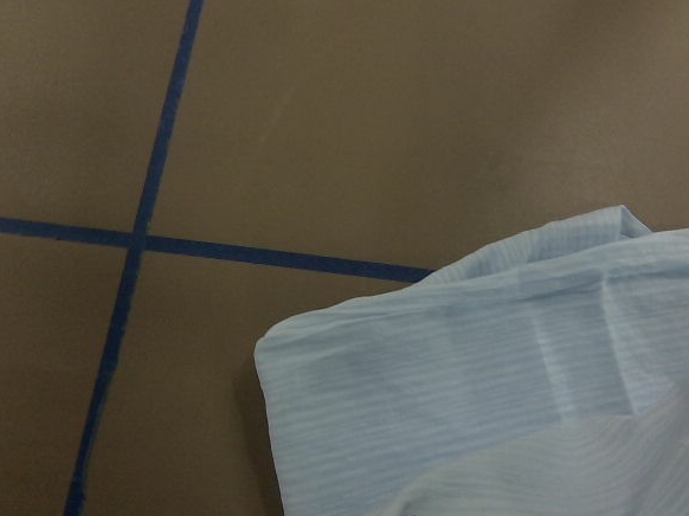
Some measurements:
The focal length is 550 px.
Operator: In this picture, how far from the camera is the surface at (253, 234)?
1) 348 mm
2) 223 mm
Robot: 1
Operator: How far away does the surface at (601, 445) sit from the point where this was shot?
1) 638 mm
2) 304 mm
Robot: 2
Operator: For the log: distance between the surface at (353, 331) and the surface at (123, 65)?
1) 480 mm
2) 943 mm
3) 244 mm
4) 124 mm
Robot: 3
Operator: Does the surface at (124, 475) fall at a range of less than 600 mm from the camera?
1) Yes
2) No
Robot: 1
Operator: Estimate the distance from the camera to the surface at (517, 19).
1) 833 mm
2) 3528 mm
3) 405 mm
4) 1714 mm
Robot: 3
